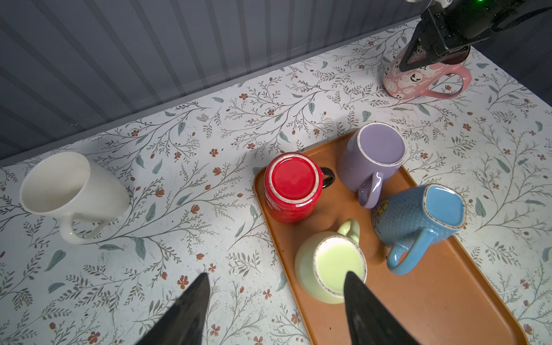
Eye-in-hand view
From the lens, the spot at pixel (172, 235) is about 32.1 centimetres away.
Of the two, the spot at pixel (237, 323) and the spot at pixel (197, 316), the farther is the spot at pixel (237, 323).
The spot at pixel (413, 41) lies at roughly 32.2 centimetres from the camera.
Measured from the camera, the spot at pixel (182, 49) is 38.8 centimetres away.
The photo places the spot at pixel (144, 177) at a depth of 36.2 centimetres.
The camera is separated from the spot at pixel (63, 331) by 27.0 centimetres.
